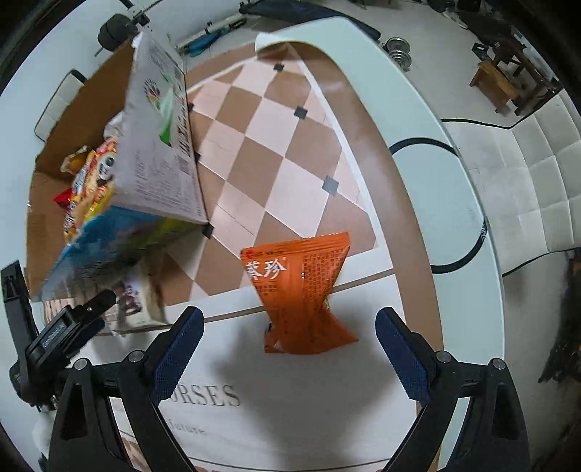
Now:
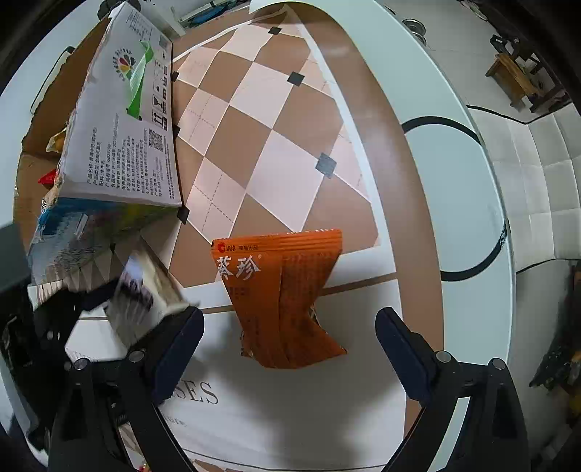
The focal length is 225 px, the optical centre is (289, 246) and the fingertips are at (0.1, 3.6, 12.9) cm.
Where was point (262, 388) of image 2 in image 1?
[281, 385]
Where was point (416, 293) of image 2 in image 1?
[412, 285]
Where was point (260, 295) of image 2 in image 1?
[286, 289]
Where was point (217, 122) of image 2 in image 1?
[236, 151]
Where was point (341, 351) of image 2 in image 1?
[353, 339]
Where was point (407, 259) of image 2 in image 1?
[402, 257]
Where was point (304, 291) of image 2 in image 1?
[323, 282]
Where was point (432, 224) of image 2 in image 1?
[420, 229]
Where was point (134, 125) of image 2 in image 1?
[166, 150]
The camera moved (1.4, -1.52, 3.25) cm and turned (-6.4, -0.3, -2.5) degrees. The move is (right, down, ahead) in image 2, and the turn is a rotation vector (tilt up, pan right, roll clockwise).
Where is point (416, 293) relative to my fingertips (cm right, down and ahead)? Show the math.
In image 1: (412, 285)
Lens distortion: large, but it mostly cancels out here
Without the rotation = (412, 285) rotated by (6.4, 0.3, 2.5) degrees = (411, 265)
Shift in y = 265 - 293 = -28 px
Pixels from centre = 265 - 246 = 19 px
Depth = (focal length × move down - pixels from centre × move ahead) / shift = (225 × (-1.52) - 19 × 3.25) / (-28) = (-342 - 61.75) / (-28) = -403.75 / (-28) = 14.4 cm
Right of the camera ≈ 9.4 cm
Down from the camera ≈ 3.5 cm
Offset = (right, down, depth) - fingertips = (9.4, 3.5, 14.4) - (0.1, 3.6, 12.9) = (9.3, -0.1, 1.5) cm
Between the fingers? no
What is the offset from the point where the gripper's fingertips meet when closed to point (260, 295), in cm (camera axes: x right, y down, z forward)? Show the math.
In image 1: (286, 289)
Lens distortion: small
Without the rotation = (286, 289) rotated by (6.4, 0.3, 2.5) degrees = (286, 263)
Shift in y = 263 - 295 = -32 px
Pixels from centre = 263 - 246 = 17 px
Depth = (focal length × move down - pixels from centre × move ahead) / shift = (225 × (-1.52) - 17 × 3.25) / (-32) = (-342 - 55.25) / (-32) = -397.25 / (-32) = 12.4 cm
Right of the camera = (x - centre x) × depth / focal length = (260 - 289) × 12.4 / 225 = -1.6 cm
Down from the camera = (y - centre y) × depth / focal length = (295 - 246) × 12.4 / 225 = 2.7 cm
Offset = (right, down, depth) - fingertips = (-1.6, 2.7, 12.4) - (0.1, 3.6, 12.9) = (-1.7, -0.9, -0.5) cm
Between the fingers? yes
